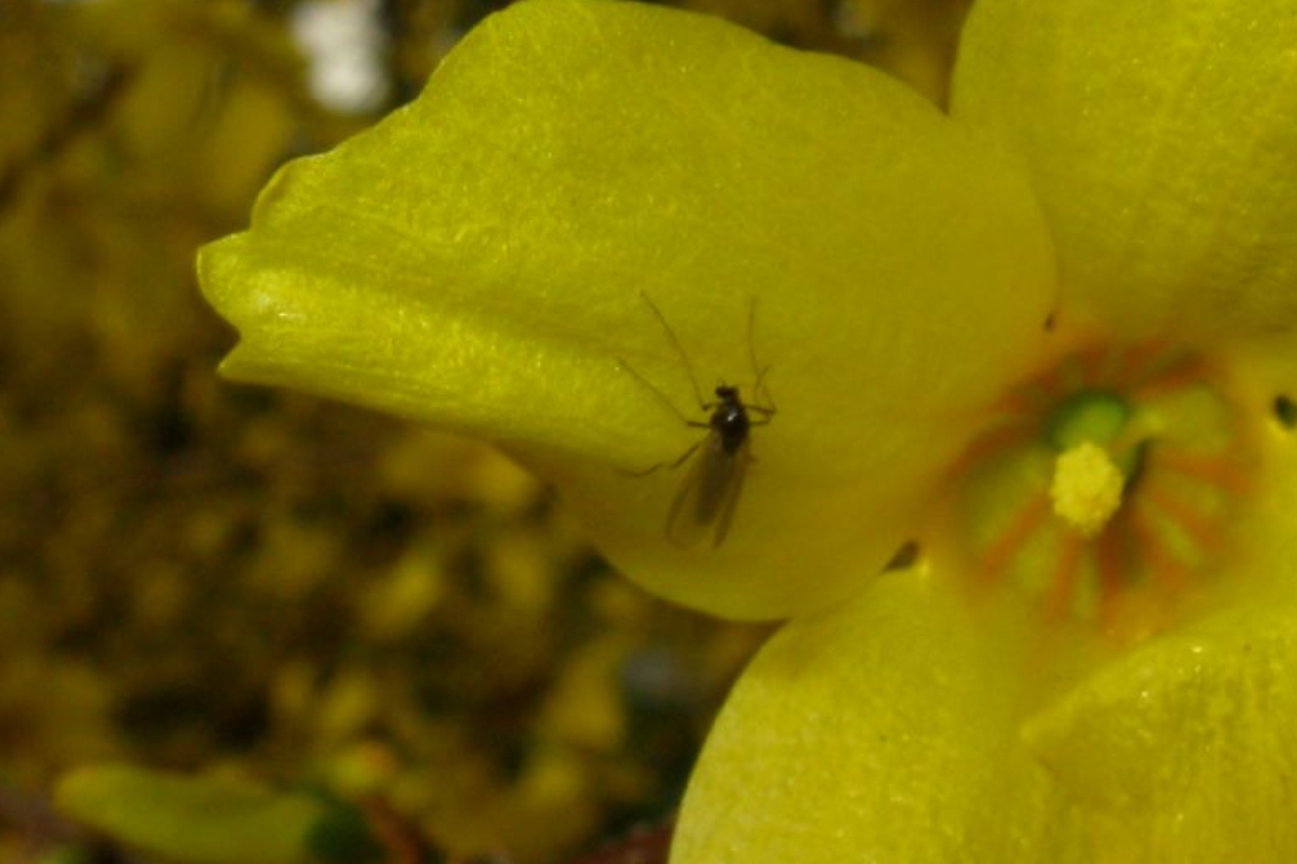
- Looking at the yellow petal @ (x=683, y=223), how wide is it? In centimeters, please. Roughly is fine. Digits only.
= 1
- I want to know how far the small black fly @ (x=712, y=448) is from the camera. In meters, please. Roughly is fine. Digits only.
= 0.05
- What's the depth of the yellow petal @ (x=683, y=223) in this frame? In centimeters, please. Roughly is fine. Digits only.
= 5
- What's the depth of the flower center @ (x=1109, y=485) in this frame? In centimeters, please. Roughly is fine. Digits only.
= 6
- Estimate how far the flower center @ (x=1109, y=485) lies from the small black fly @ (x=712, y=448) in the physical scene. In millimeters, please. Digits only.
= 10
